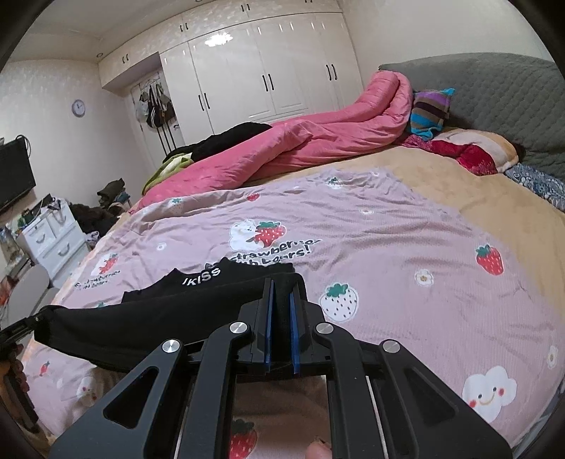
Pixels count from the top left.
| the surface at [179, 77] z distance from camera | 192 cm. |
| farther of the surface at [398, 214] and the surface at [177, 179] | The surface at [177, 179]. |
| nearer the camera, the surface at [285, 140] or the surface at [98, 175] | The surface at [285, 140]. |
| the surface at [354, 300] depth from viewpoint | 30 cm. |
